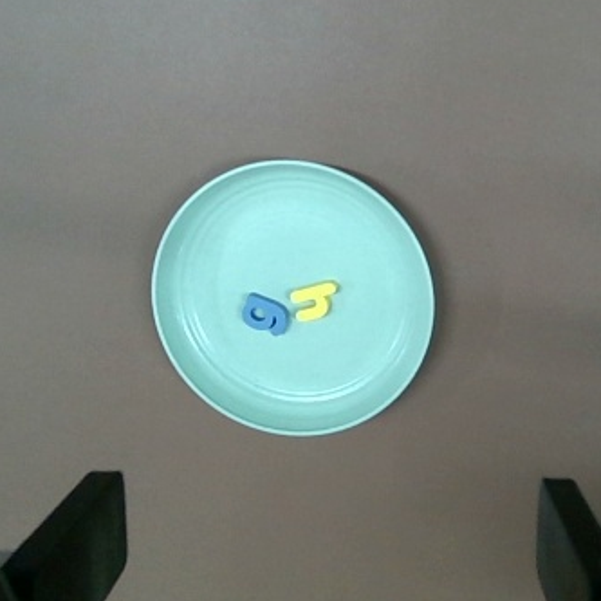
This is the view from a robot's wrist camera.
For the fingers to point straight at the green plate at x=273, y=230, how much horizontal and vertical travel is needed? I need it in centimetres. Left: 6.4 cm, up: 4.5 cm
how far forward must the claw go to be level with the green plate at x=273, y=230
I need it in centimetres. 33.8 cm
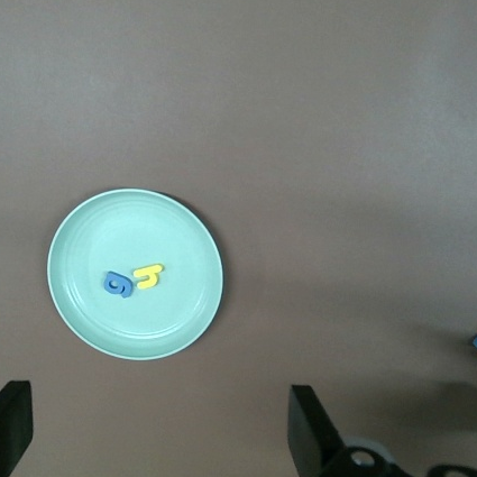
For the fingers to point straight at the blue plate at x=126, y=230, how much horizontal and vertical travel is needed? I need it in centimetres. Left: 6.1 cm, up: 4.5 cm
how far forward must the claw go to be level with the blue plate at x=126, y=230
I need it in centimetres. 33.8 cm
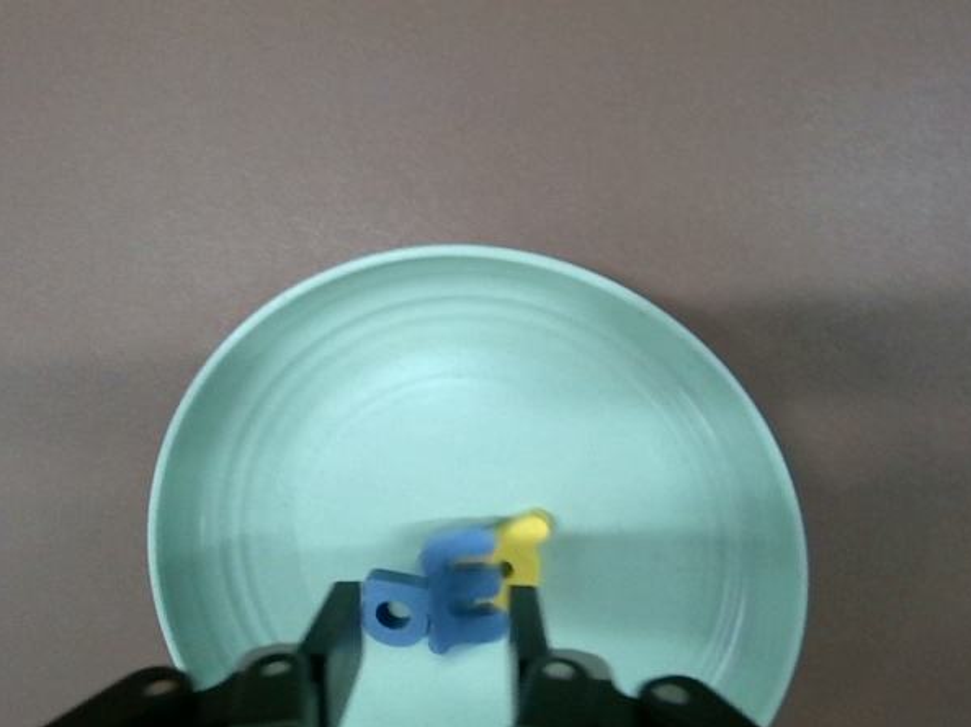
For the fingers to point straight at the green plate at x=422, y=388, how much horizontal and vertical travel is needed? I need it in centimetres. Left: 0.6 cm, up: 6.2 cm
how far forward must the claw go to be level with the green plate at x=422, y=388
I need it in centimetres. 4.4 cm
